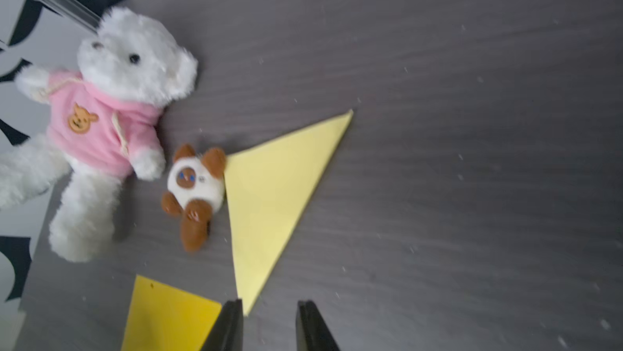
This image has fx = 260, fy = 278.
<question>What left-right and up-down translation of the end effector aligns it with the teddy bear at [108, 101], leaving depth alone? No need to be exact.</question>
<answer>left by 8 in, up by 0 in</answer>
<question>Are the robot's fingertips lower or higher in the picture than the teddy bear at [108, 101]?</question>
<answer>lower</answer>
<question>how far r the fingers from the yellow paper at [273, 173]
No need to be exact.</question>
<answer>7 in</answer>
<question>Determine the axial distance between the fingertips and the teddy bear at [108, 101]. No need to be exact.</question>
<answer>11 in</answer>
